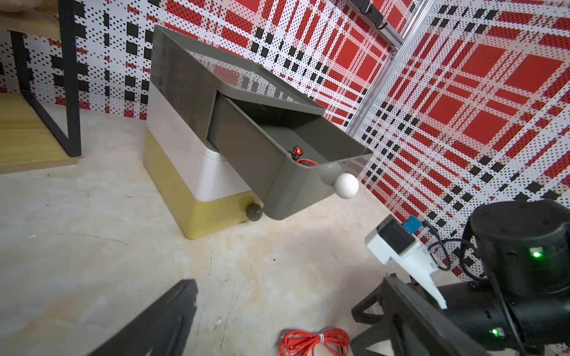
Prompt: Camera view: the dark knob located at [254, 212] left or right of the gripper?
Response: left

Prompt: What's the remaining forward stroke to the dark knob located at [254, 212]? Round it.
Response: about 0.21 m

